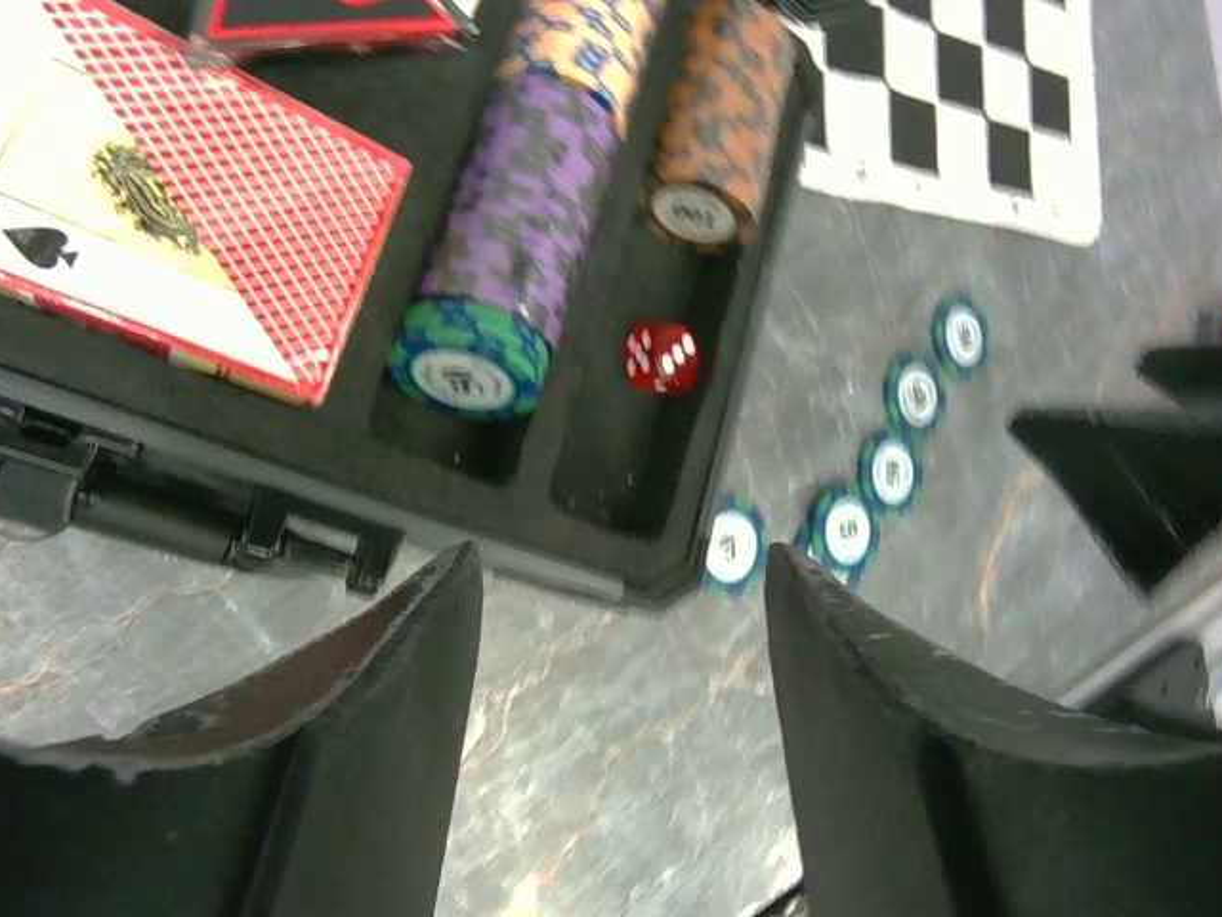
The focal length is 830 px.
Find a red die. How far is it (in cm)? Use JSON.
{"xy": [663, 348], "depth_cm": 25.5}
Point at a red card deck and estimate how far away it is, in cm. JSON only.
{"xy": [88, 172], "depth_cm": 16.7}
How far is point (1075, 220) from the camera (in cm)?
45.7
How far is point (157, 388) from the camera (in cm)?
17.8
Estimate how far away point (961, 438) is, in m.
0.406
